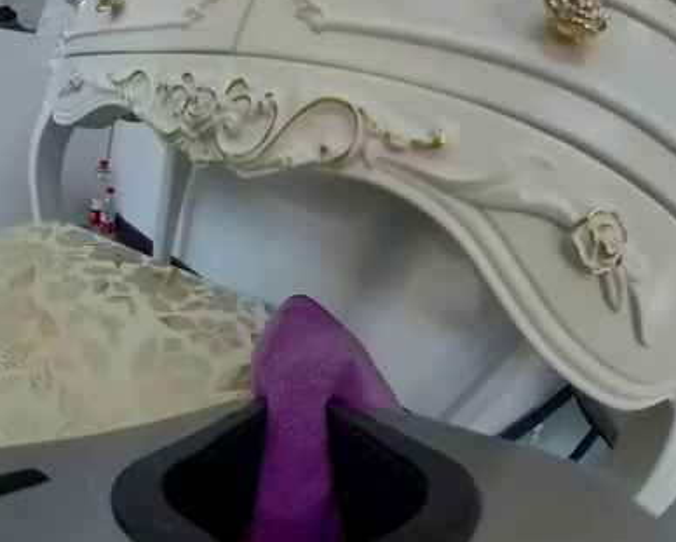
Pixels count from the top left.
- Is distance camera to the spot at pixel column 359, row 257 smaller than 120 cm? True or false?
= true
- Distance, the spot at pixel column 107, row 210 to the spot at pixel column 359, row 257 in centimeters?
= 104.3
- which is deeper the spot at pixel column 107, row 210 or the spot at pixel column 370, row 281
= spot at pixel column 107, row 210
- How far from the camera would you say the cloth at pixel column 304, row 399 is in centimeters?
= 9.7
- What is the distance between the camera and the spot at pixel column 392, row 211 in centimeters?
= 55.2
- The spot at pixel column 398, row 206 and the spot at pixel column 250, row 103: which one is nearer to the camera?
= spot at pixel column 250, row 103
